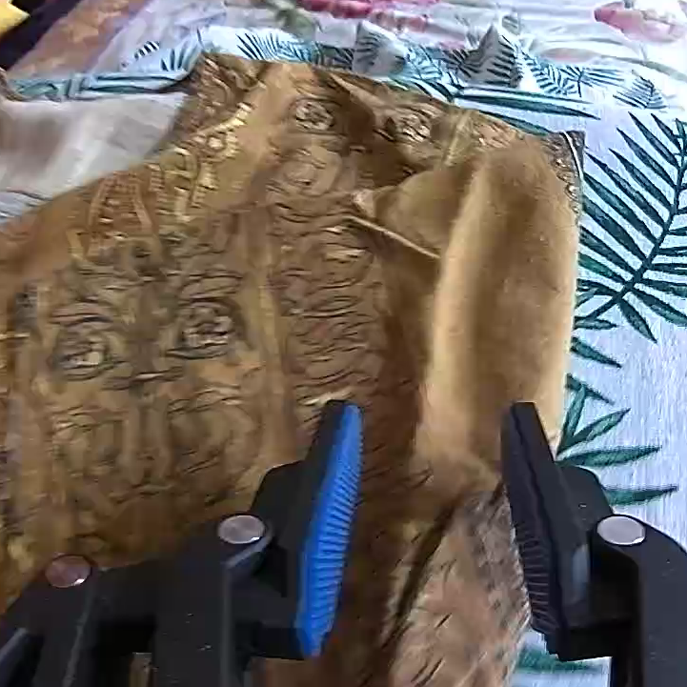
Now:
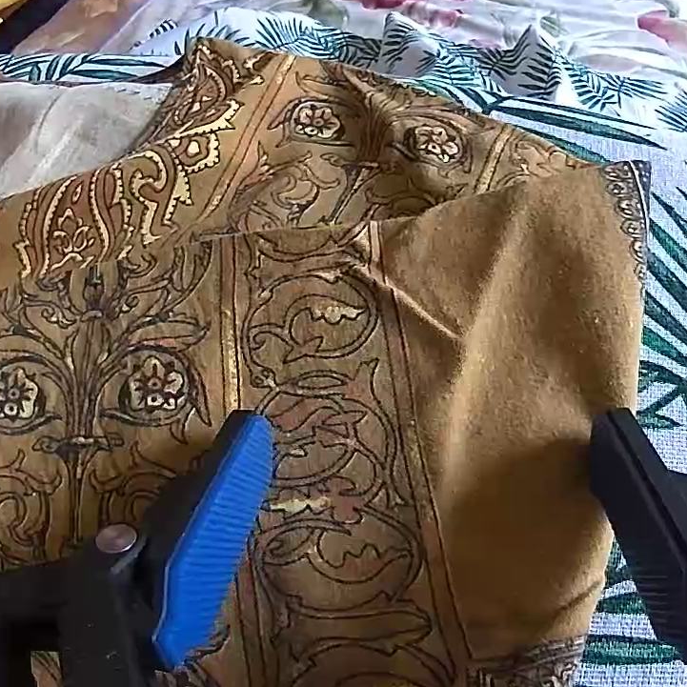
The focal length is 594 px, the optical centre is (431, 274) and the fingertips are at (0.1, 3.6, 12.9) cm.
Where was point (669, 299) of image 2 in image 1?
[603, 233]
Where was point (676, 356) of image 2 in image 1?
[611, 275]
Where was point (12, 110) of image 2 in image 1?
[42, 124]
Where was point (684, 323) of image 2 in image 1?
[617, 250]
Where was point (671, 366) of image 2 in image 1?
[607, 283]
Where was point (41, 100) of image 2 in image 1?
[68, 114]
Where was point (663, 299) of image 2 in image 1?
[599, 233]
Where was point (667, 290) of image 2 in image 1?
[602, 226]
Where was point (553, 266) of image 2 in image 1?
[506, 210]
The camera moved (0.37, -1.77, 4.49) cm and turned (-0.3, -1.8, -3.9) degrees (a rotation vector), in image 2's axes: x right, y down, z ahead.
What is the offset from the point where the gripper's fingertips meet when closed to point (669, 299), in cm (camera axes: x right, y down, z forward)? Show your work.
In image 1: (603, 233)
Lens distortion: large, but it has little effect on this depth
Without the rotation = (603, 233) rotated by (0.3, 1.8, 3.9) degrees = (626, 242)
Shift in y = 242 − 299 = -57 px
Pixels from centre = 242 − 274 = -32 px
Depth = (focal length × move down − pixels from centre × move ahead) ÷ shift = (594 × (-1.77) − (-32) × 4.49) ÷ (-57) = (-1051.38 − (-143.68)) ÷ (-57) = -907.7 ÷ (-57) = 15.9 cm
Right of the camera ≈ 6.8 cm
Down from the camera ≈ 0.7 cm
From the fingertips = (right, down, depth) − fingertips = (6.8, 0.7, 15.9) − (0.1, 3.6, 12.9) = (6.7, -2.9, 3.0) cm
Between the fingers? no
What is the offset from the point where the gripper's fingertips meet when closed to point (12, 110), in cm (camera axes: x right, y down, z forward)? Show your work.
In image 1: (42, 124)
Lens distortion: too large to triangulate
Depth ≈ 17.0 cm
Right of the camera ≈ -15.2 cm
Down from the camera ≈ -6.0 cm
From the fingertips = (right, down, depth) − fingertips = (-15.2, -6.0, 17.0) − (0.1, 3.6, 12.9) = (-15.3, -9.6, 4.1) cm
Between the fingers? no
